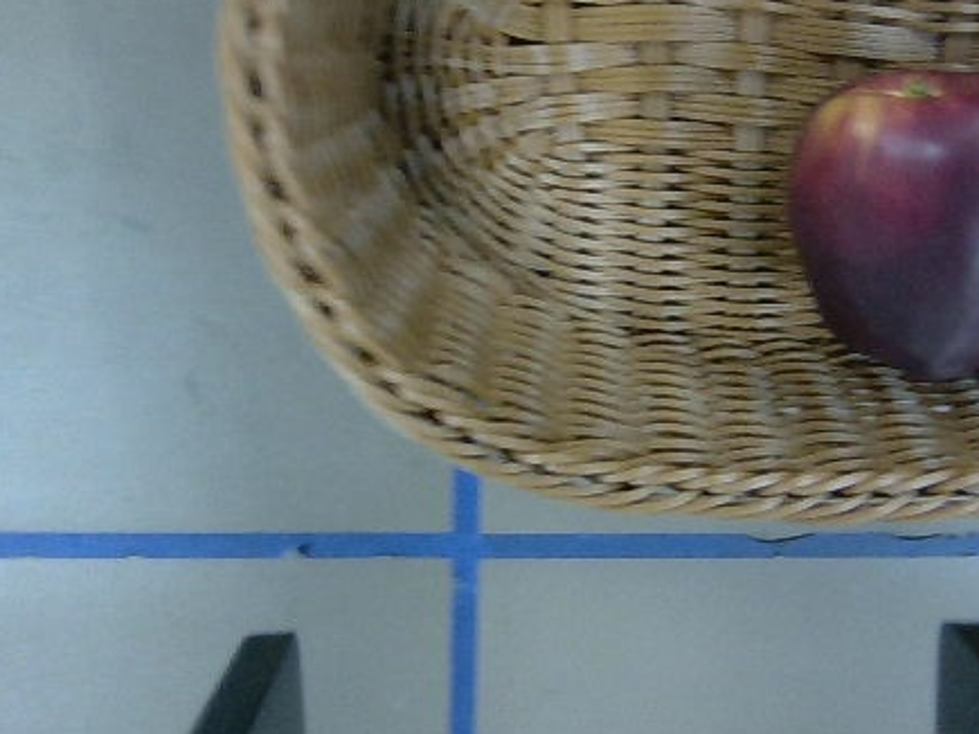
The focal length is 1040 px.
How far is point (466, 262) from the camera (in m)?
0.340
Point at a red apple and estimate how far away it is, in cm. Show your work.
Location: (928, 174)
Edge pixels: (928, 73), (928, 379)
Size in the image = 379 - 73 = 306 px
Real size ≈ 8.8 cm
Depth = focal length * real size / size in the image = 1040 * 8.8 / 306 = 29.9 cm
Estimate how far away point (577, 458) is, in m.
0.296
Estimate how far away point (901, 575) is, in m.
0.392
